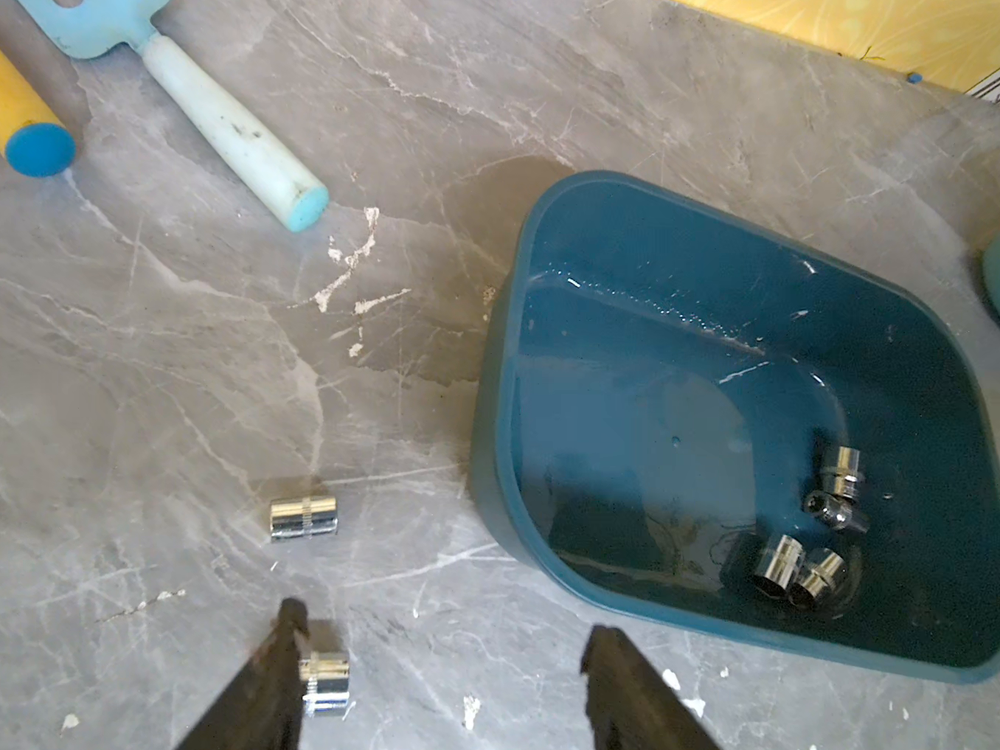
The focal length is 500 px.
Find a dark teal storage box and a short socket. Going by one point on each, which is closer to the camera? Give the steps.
Dark teal storage box: at (689, 346), depth ≈ 27.6 cm
Short socket: at (777, 565), depth ≈ 23.4 cm
Comparison: 23.4 < 27.6
Closer to the camera: short socket
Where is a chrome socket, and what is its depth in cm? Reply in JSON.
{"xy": [836, 512], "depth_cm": 25.5}
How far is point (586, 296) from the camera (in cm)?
26.6
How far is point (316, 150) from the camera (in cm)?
25.0
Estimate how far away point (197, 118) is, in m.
0.221
